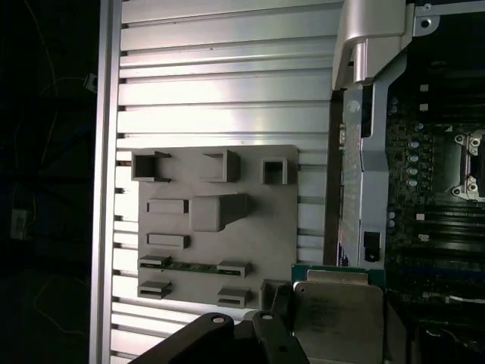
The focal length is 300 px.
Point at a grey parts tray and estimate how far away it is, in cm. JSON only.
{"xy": [217, 208], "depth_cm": 24.5}
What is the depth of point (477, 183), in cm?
30.8
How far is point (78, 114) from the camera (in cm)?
133.1
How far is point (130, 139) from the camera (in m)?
0.430
